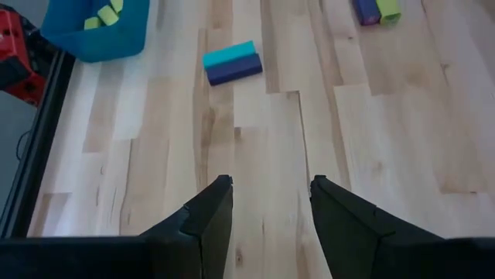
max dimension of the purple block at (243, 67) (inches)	3
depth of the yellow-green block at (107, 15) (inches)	17
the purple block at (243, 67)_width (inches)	1
